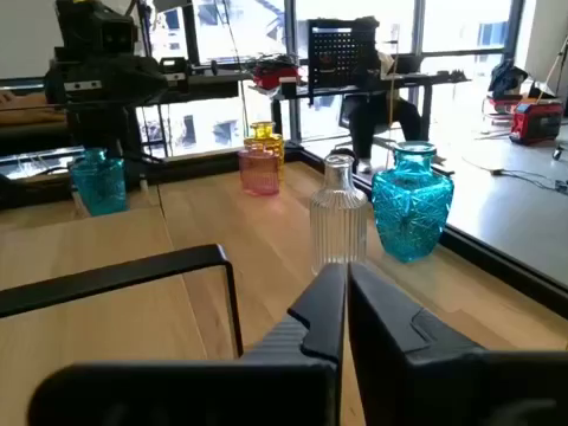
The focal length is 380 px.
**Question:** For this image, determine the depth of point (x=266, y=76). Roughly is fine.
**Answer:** 2.7 m

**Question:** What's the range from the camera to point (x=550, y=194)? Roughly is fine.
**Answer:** 2.7 m

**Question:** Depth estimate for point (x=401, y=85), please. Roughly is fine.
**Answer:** 2.8 m

